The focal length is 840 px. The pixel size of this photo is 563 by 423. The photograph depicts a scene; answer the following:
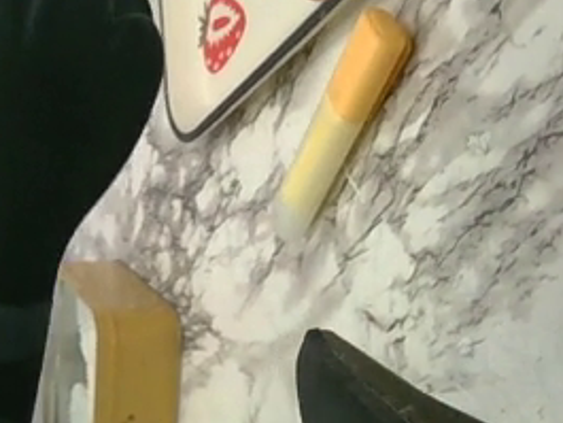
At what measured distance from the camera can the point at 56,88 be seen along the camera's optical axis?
0.365 ft

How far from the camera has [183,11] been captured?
0.531 meters

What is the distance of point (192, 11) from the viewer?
1.717 feet

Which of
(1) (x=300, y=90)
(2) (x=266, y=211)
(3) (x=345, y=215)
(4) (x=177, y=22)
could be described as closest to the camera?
(3) (x=345, y=215)

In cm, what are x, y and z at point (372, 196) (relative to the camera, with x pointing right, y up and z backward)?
(3.5, 0.6, -34.7)

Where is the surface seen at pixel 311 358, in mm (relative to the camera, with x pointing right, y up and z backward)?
(5, -25, -145)

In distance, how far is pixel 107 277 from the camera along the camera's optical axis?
624 mm

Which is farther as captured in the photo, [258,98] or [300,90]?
[258,98]

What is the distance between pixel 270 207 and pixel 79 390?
1.141 feet

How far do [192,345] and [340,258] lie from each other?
0.626 ft

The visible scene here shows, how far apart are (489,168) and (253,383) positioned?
20.6 cm

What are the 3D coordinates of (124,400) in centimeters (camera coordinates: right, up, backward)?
(-10.3, -12.4, -53.4)

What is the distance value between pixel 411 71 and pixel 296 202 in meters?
0.081

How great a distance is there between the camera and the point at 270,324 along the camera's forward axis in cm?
43.0

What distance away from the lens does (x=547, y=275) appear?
26.4 centimetres

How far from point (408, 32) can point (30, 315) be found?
0.232 m

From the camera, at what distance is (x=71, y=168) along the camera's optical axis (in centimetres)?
11.6

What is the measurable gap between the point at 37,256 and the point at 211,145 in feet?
1.279

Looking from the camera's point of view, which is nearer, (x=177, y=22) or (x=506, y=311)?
(x=506, y=311)

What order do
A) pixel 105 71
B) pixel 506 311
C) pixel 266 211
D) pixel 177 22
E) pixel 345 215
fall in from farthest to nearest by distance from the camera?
pixel 177 22, pixel 266 211, pixel 345 215, pixel 506 311, pixel 105 71

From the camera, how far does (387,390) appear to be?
113mm

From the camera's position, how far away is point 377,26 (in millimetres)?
318

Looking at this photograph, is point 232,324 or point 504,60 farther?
point 232,324
